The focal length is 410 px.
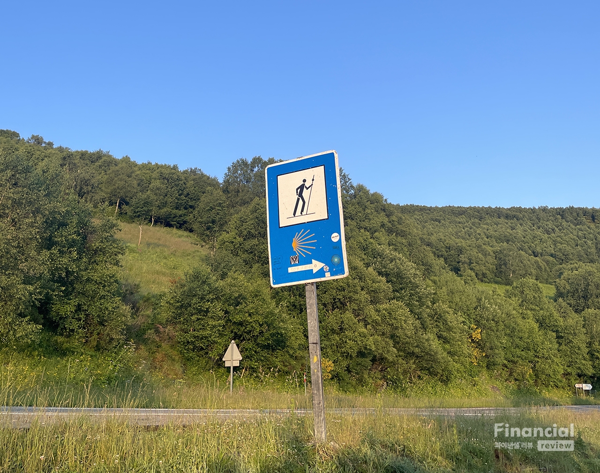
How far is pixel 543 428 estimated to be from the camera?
24.7 feet

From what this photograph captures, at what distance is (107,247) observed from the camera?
24.9 m

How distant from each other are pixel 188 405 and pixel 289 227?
4801mm

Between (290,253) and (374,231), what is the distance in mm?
58505

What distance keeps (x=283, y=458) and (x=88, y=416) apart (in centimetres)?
237

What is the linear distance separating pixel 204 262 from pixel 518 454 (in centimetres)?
4017

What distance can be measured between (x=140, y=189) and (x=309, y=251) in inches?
3165

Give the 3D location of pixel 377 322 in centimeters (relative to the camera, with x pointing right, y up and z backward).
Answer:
(662, -730, -3481)

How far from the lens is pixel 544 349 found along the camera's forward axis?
50.8 meters

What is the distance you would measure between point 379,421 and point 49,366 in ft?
56.8

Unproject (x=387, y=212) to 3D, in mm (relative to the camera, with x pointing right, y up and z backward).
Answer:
(15101, 4148, -70125)

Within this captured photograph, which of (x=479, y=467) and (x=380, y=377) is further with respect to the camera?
(x=380, y=377)

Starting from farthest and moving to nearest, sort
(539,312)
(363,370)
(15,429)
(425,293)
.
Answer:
(539,312) > (425,293) > (363,370) > (15,429)

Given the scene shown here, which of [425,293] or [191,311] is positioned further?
[425,293]

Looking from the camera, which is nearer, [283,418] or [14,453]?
[14,453]

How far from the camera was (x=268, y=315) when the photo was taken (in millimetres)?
28578

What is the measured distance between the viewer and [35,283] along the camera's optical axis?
18.5m

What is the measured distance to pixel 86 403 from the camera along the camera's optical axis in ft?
17.5

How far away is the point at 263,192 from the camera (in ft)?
258

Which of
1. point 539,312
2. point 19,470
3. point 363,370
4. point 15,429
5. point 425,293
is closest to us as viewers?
point 19,470

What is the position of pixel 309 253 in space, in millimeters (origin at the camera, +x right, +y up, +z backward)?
(97, -177, -4344)

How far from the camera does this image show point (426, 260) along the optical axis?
63906 mm

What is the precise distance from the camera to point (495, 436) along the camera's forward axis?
21.0 feet
